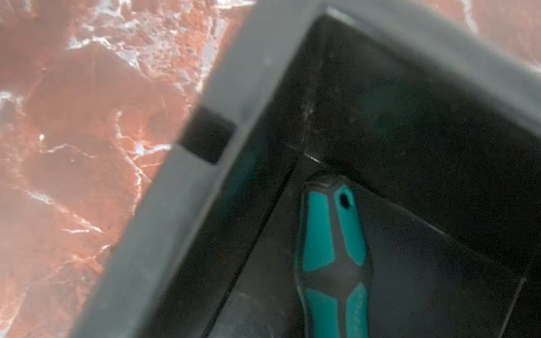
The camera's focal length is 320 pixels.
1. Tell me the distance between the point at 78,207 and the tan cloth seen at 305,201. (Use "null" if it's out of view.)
null
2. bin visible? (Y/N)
Y.
